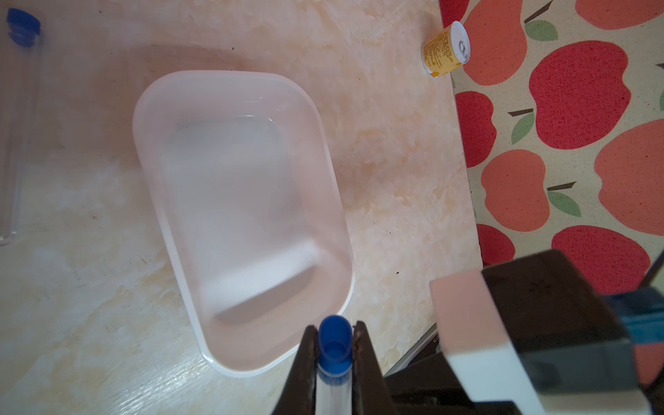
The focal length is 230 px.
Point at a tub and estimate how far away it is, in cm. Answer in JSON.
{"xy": [230, 73], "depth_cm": 20.0}
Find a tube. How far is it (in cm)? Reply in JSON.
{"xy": [331, 393], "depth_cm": 6.4}
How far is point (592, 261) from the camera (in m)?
0.49
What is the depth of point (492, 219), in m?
0.62
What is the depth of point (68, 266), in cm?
18.5
